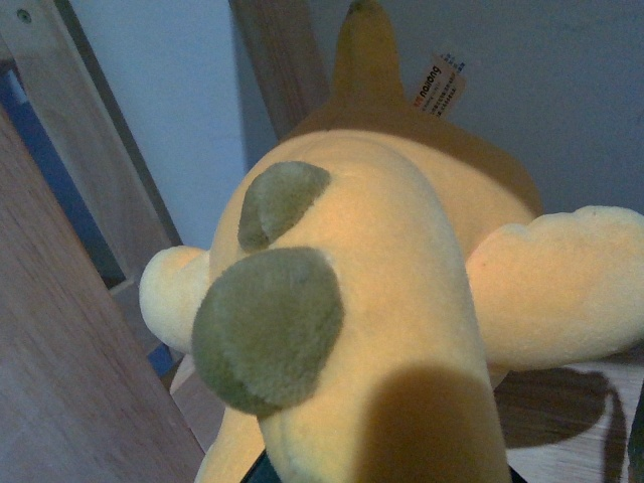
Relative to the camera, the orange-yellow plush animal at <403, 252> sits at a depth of 6.8 cm.
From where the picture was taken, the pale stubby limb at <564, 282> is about 10.4 cm away.
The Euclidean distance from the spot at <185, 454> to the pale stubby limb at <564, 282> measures 18.3 cm.
